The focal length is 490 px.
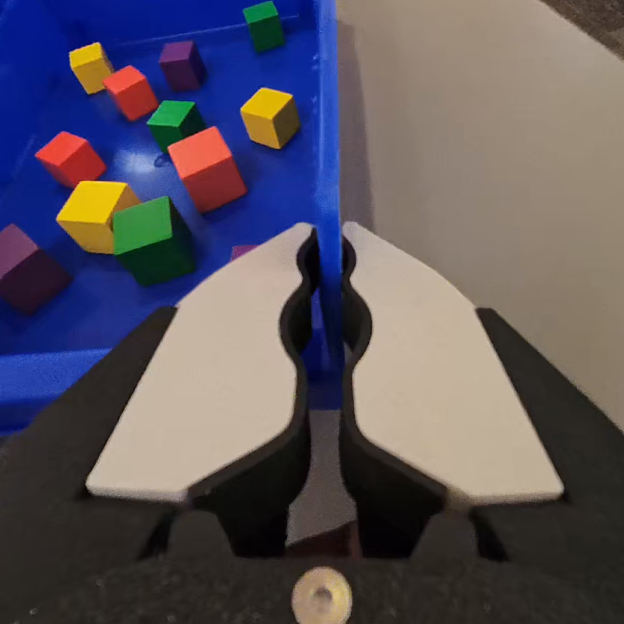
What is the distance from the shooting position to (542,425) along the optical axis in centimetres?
7.3

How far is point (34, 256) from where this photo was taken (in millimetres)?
208

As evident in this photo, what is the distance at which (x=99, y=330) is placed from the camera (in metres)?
0.212

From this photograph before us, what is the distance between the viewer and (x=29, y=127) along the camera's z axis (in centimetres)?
28.8

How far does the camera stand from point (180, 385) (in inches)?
3.16

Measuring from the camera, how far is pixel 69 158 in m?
0.243

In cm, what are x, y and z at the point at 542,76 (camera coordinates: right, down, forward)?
(12.5, -12.8, 24.6)

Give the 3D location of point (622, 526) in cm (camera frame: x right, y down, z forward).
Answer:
(3.8, 2.6, 6.1)

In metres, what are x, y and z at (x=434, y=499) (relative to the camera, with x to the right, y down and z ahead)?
(0.016, 0.024, 0.067)

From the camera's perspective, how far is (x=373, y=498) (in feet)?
0.248

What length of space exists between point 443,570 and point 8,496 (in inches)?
2.14

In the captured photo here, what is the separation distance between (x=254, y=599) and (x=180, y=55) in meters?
0.293

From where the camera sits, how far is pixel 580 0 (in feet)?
4.631

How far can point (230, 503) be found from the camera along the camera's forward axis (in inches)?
2.76
